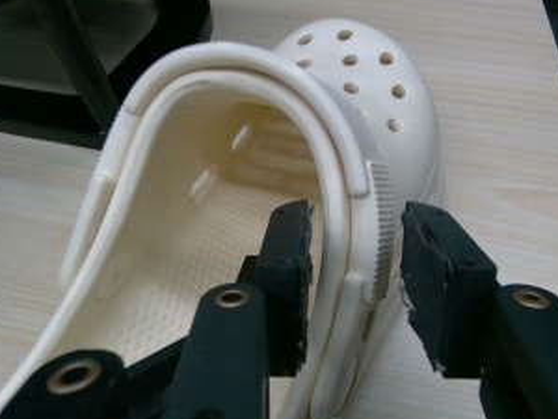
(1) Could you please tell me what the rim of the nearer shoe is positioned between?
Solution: It is between the two black jaws of the gripper.
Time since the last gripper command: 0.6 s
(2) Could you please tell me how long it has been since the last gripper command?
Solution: 0.6 seconds
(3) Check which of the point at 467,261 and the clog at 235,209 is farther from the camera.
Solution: The clog at 235,209.
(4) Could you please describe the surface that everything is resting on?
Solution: It is a pale surface with a light wood-grain look.
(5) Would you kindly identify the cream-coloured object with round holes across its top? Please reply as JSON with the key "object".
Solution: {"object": "clog"}
